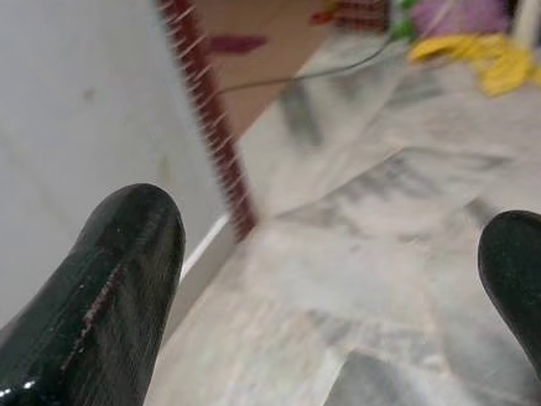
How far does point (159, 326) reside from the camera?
0.292 ft

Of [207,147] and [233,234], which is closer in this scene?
[207,147]

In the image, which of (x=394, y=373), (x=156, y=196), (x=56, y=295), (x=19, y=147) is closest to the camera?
(x=56, y=295)

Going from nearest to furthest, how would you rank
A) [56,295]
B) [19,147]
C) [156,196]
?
[56,295] < [156,196] < [19,147]

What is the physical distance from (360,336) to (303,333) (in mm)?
102

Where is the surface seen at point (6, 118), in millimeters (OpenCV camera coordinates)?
(-309, -99, 601)

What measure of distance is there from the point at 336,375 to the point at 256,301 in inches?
8.41

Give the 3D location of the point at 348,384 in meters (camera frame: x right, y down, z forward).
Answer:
(0.128, 0.300, 0.806)

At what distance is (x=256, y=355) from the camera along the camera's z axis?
874 millimetres

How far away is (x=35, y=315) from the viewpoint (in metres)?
0.064

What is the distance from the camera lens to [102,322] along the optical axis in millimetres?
65

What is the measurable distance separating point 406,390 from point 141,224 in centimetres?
79.2

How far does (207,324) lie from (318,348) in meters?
0.218

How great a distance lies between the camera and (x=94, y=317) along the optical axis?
0.210ft

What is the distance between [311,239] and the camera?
102.9 centimetres

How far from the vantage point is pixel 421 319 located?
0.850m

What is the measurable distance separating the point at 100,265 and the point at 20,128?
62.1cm

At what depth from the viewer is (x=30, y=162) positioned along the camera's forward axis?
638 mm

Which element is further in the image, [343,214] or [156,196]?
[343,214]

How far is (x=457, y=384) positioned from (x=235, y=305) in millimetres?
421

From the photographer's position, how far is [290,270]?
987mm

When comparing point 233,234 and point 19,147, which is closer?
point 19,147

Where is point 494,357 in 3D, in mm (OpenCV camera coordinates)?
(365, 252, 777)
